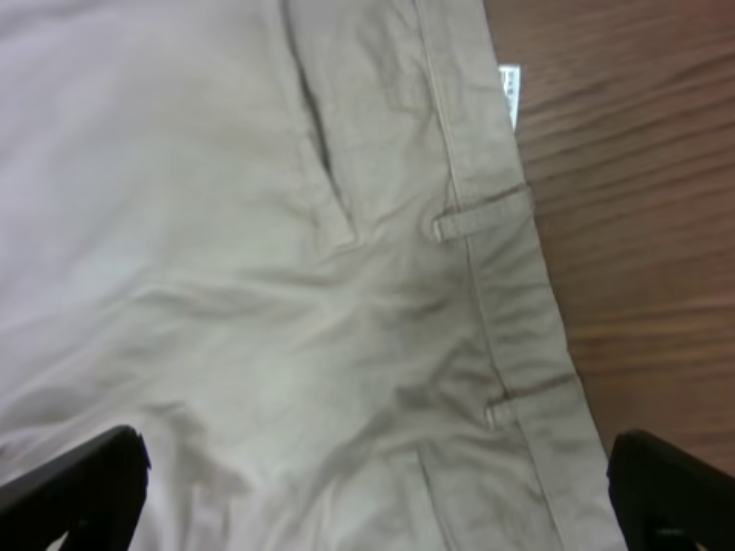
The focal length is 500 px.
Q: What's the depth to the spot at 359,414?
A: 29.6 centimetres
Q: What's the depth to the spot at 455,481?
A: 29.0 centimetres
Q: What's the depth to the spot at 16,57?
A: 31.1 centimetres
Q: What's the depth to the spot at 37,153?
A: 31.7 centimetres
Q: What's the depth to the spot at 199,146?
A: 29.4 centimetres
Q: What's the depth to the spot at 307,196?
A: 28.4 centimetres
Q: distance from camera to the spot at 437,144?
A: 26.6 centimetres
